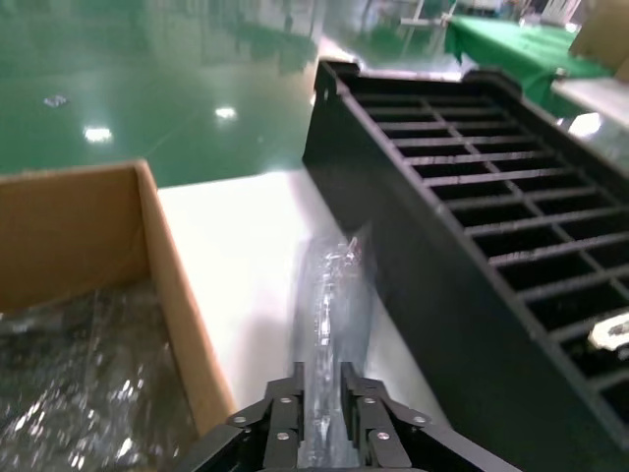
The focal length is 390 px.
the surface at (369, 43) vs the surface at (621, 134) nearer camera:
The surface at (621, 134)
depth offset the surface at (392, 292) relative to the surface at (84, 312):
9.1 centimeters
nearer item, the surface at (432, 386) vs the surface at (590, 108):
The surface at (432, 386)
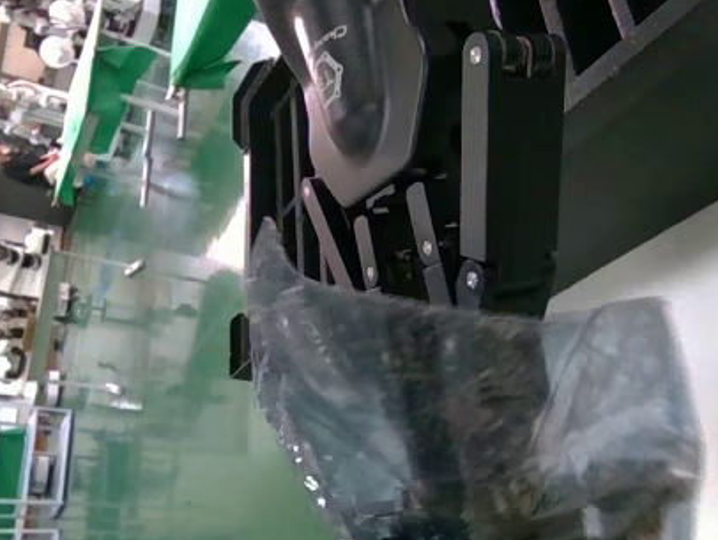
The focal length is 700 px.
the surface at (706, 296) vs the surface at (214, 273) nearer camera:
The surface at (706, 296)
depth offset the surface at (179, 362) relative to the surface at (717, 448):
383.0 centimeters
nearer item, the surface at (600, 303) vs the surface at (630, 78):
The surface at (630, 78)
